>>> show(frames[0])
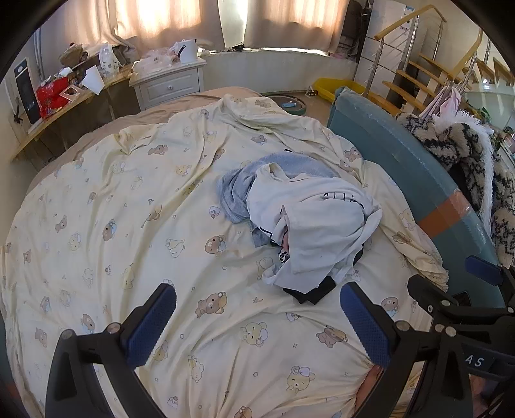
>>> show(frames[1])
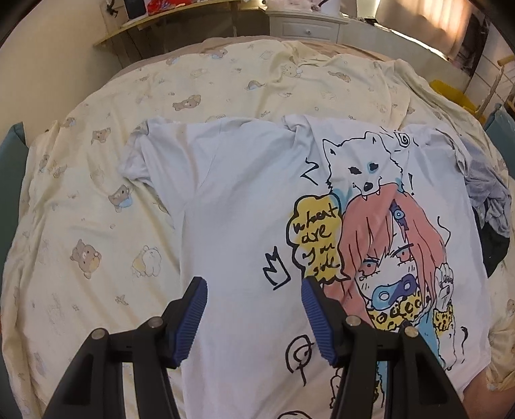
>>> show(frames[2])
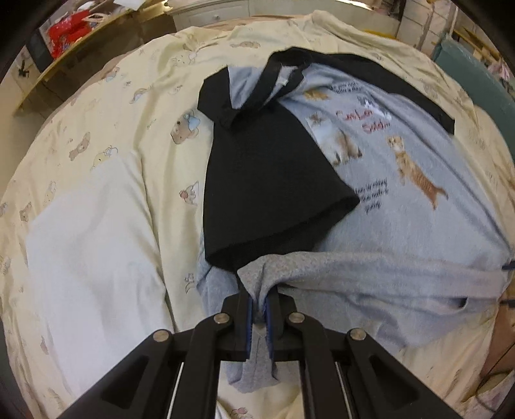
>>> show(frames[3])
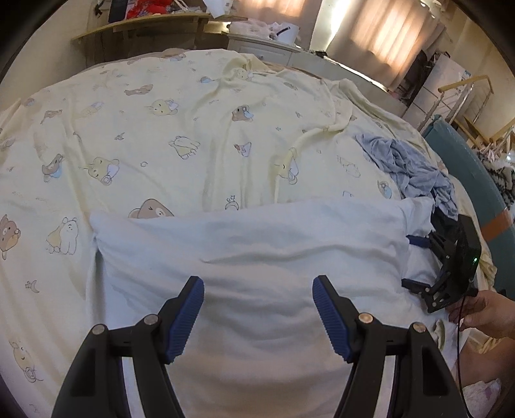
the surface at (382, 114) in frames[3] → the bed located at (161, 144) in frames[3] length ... 28.4 inches
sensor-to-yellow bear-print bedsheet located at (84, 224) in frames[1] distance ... 10.6 inches
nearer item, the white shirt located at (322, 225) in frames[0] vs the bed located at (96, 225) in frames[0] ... the white shirt
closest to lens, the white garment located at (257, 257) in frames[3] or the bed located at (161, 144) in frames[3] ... the white garment
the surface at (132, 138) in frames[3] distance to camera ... 8.8 inches
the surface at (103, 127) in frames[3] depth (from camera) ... 8.5 inches
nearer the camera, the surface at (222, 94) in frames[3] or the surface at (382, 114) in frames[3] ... the surface at (222, 94) in frames[3]
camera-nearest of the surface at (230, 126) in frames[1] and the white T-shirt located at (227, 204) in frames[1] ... the white T-shirt located at (227, 204) in frames[1]
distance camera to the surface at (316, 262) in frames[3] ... 7.2 inches
